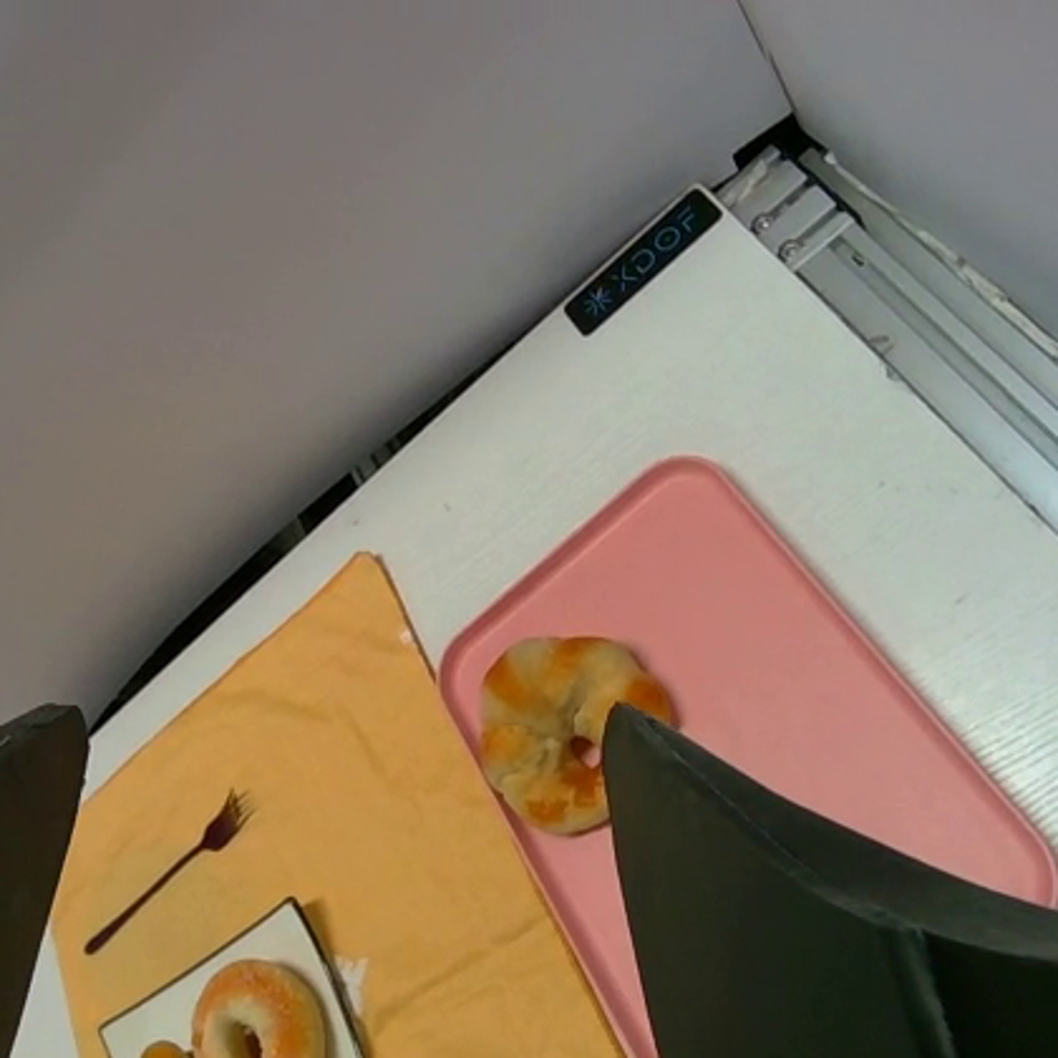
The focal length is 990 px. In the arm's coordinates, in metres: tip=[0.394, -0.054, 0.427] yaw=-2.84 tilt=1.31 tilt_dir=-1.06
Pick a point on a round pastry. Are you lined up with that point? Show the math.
Round pastry: at (552, 691)
Spot straight below the gripper: (925, 898)
Offset right in the image ~ -0.163 m
Offset up in the image ~ 0.117 m
Image right, in the arm's axes = (cos(yaw), sin(yaw)) = (cos(-2.84), sin(-2.84)) = (-0.955, -0.297)
Image up, in the arm's axes = (-sin(yaw), cos(yaw)) = (0.297, -0.955)
Move = offset right * image right + offset up * image up = -0.163 * (-0.955, -0.297) + 0.117 * (0.297, -0.955) = (0.190, -0.063) m
New position = tip + move = (0.394, -0.054) + (0.190, -0.063) = (0.584, -0.117) m
Length of the move = sqrt(0.190**2 + (-0.063)**2) = 0.200 m
Lined up (within 0.02 m)? 0.200 >= 0.02, so no
